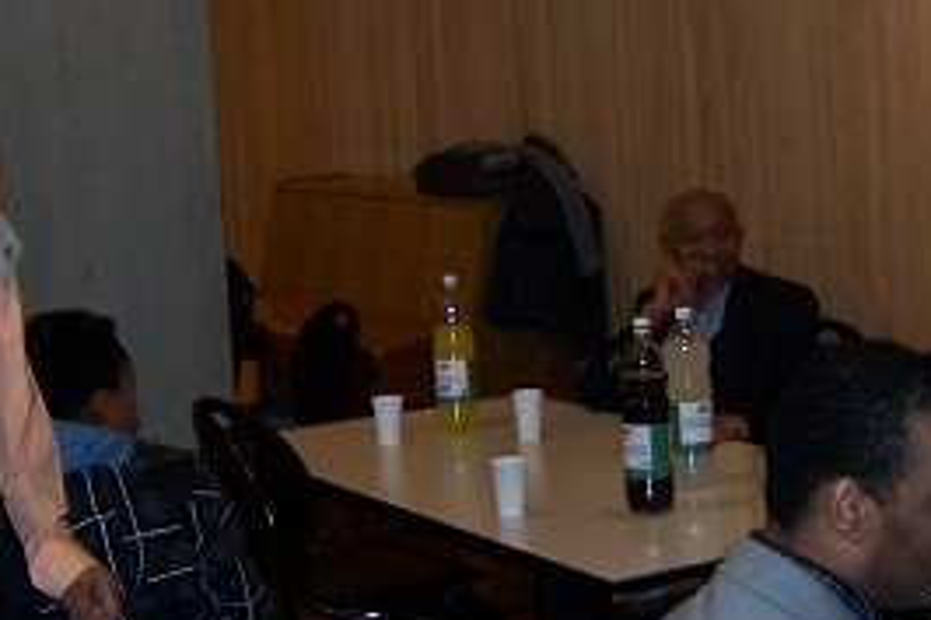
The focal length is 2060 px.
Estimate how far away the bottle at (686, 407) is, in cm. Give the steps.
Opposite edges: (681, 306), (695, 479)
Physical size: about 32.0 cm
Size in pixels = sqrt((695 - 681)^2 + (479 - 306)^2) = 174 px
Distance from the camera = focal length * physical size / size in pixels = 2060 * 32.0 / 174 = 378.9 cm
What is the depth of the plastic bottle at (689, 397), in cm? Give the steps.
Opposite edges: (683, 307), (696, 480)
Physical size: about 32.0 cm
Size in pixels = sqrt((696 - 683)^2 + (480 - 307)^2) = 173 px
Distance from the camera = focal length * physical size / size in pixels = 2060 * 32.0 / 173 = 381.0 cm
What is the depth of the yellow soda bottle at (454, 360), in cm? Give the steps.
Opposite edges: (450, 272), (456, 428)
Physical size: about 32.8 cm
Size in pixels = sqrt((456 - 450)^2 + (428 - 272)^2) = 156 px
Distance from the camera = focal length * physical size / size in pixels = 2060 * 32.8 / 156 = 433.1 cm
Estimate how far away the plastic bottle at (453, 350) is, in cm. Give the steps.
Opposite edges: (451, 272), (455, 428)
Physical size: about 32.9 cm
Size in pixels = sqrt((455 - 451)^2 + (428 - 272)^2) = 156 px
Distance from the camera = focal length * physical size / size in pixels = 2060 * 32.9 / 156 = 434.4 cm
